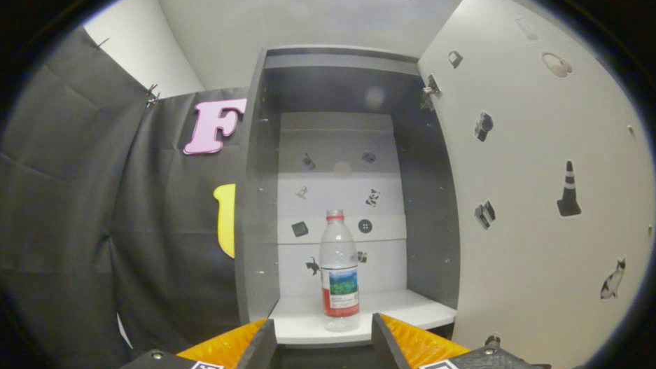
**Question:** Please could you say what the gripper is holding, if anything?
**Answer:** Nothing; it looks empty.

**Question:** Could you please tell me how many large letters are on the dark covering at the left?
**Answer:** There are two large letters on the dark covering.

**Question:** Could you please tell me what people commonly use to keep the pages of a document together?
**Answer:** A stapler or paper clip.

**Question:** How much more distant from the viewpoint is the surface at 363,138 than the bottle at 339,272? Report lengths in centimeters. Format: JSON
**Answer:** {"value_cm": 38.9}

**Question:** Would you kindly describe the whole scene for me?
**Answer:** An open grey cabinet with a white back panel and a white bottom shelf has a clear plastic item standing inside it. Dark fabric with colourful letters is on the left, and a pale door or panel with small picture stickers is on the right. Two orange gripper fingers reach in from the bottom edge.

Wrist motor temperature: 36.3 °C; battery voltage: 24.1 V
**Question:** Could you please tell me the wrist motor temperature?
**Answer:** The wrist motor temperature is 36.3 °C.

